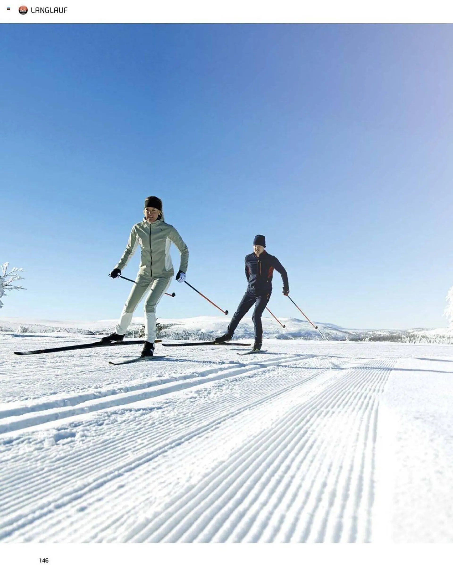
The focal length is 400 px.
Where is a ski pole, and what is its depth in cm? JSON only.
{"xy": [135, 283], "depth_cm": 409.4}
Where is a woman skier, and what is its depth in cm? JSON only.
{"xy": [149, 270], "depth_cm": 407.5}
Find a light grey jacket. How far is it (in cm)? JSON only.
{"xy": [155, 248], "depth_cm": 408.2}
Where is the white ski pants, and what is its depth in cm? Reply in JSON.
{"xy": [149, 305], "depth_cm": 392.2}
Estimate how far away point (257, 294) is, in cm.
536.3
